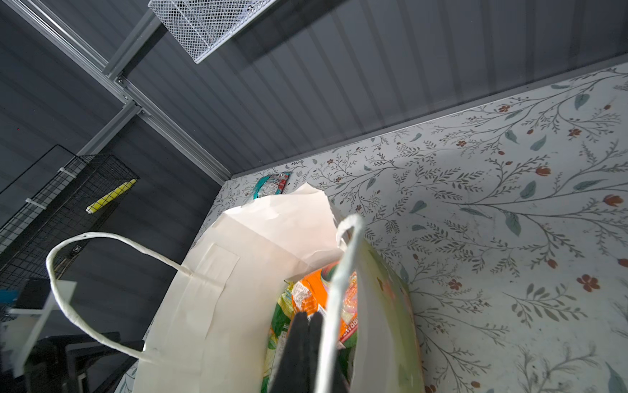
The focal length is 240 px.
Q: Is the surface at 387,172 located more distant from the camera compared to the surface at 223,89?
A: nope
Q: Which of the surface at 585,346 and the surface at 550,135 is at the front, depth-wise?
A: The nearer to the camera, of the surface at 585,346 and the surface at 550,135, is the surface at 585,346.
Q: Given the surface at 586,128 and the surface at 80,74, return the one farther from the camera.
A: Given the surface at 586,128 and the surface at 80,74, the farther one from the lens is the surface at 80,74.
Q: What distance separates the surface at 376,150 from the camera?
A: The distance from the camera to the surface at 376,150 is 56.9 centimetres.
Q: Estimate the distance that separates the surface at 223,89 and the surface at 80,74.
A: In the real scene, the surface at 223,89 and the surface at 80,74 are separated by 39.9 centimetres, point to point.
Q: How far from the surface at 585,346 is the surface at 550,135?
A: The direct distance between the surface at 550,135 and the surface at 585,346 works out to 27.5 centimetres.
